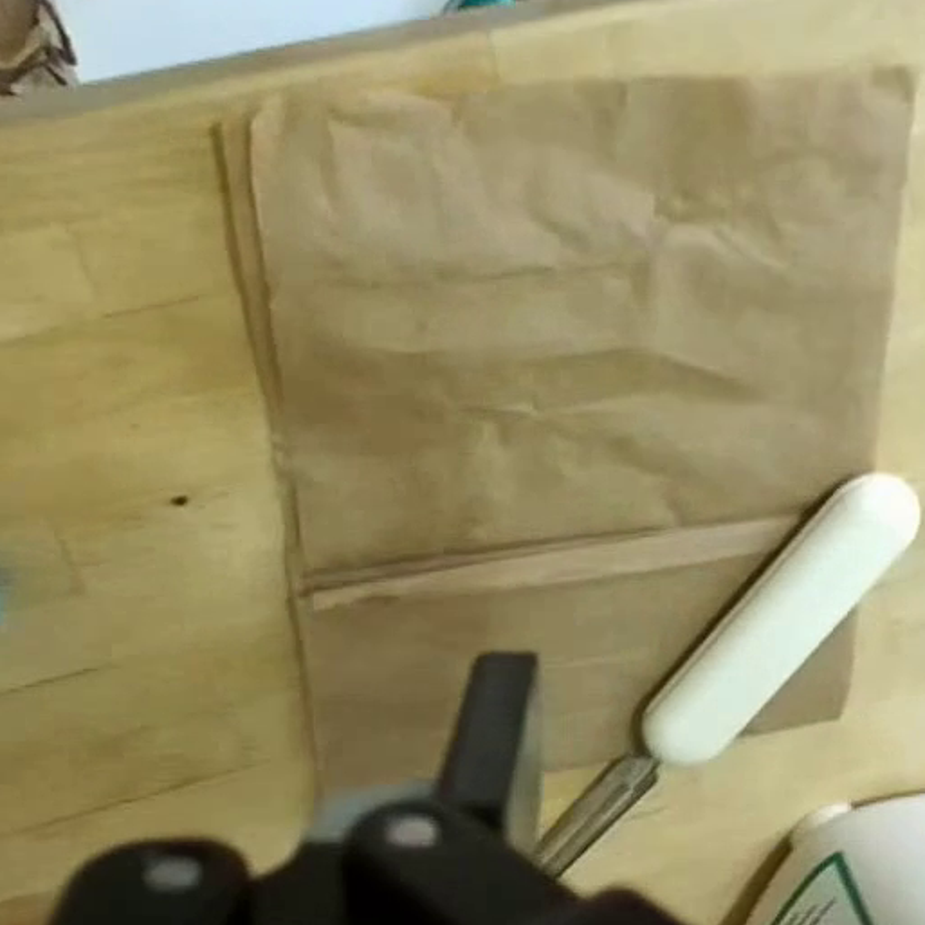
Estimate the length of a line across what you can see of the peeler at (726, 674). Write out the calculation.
Real size ≈ 3.1 cm
Edges: (694, 646), (766, 709)
Size in the image = √((766 - 694)² + (709 - 646)²) = 96 px
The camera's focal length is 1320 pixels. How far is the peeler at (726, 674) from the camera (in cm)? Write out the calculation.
Distance from the camera = focal length × real size / size in the image = 1320 × 3.1 / 96 = 42.6 cm
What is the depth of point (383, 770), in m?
0.398
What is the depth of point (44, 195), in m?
0.290
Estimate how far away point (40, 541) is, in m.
0.331
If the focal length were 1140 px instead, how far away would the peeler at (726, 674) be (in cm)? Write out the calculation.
Distance from the camera = focal length × real size / size in the image = 1140 × 3.1 / 96 = 36.8 cm
